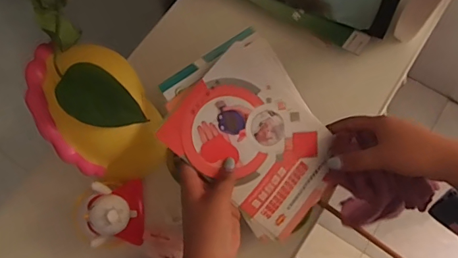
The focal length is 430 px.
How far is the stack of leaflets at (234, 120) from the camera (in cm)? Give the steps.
Opposite edges: (201, 78), (321, 197)
Real span ≈ 17.9 cm
Span in pixels = √((321 - 201)² + (197 - 78)²) = 169 px
Depth = focal length × real span / span in pixels = 430 × 17.9 / 169 = 45.5 cm
